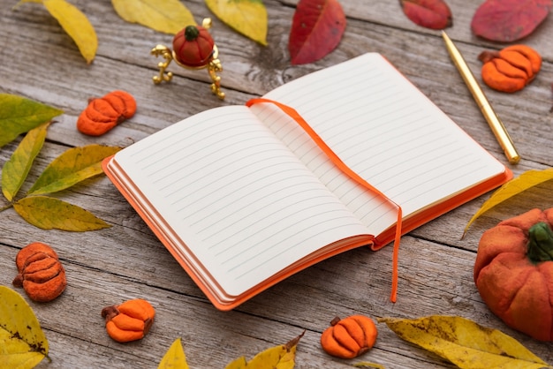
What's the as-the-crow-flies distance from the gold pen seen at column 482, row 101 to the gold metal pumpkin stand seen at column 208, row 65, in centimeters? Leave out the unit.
19.4
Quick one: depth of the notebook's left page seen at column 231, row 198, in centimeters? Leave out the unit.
68.2
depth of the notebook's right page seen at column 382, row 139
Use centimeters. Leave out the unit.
72.7
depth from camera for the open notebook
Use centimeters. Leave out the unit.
68.9
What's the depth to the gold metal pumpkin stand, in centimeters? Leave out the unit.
77.3
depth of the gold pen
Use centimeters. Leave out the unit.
77.7
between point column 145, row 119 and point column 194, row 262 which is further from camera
point column 145, row 119
